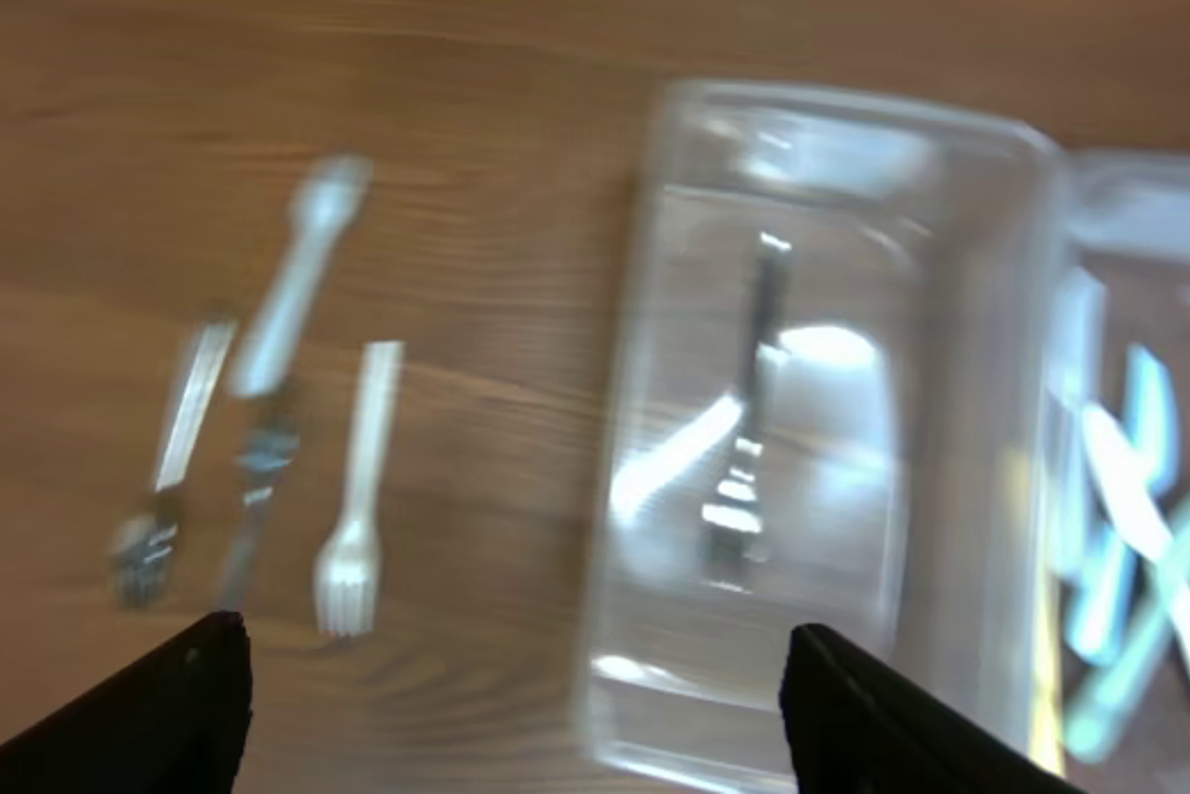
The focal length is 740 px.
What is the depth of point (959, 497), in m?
0.416
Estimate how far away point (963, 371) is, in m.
0.426
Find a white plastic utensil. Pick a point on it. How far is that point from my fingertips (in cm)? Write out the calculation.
Where the fingertips would meet: at (514, 648), depth: about 9.5 cm
White plastic utensil: at (328, 194), depth: about 45.1 cm
Forward = object depth - fingertip depth = 45.1 - 9.5 = 35.6 cm
Right of the fingertips: about -11.7 cm
Down from the fingertips: about -15.1 cm
Distance = sqrt(forward^2 + right^2 + down^2) = sqrt(35.6^2 + (-11.7)^2 + (-15.1)^2) = 40.4 cm
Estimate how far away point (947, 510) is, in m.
0.415
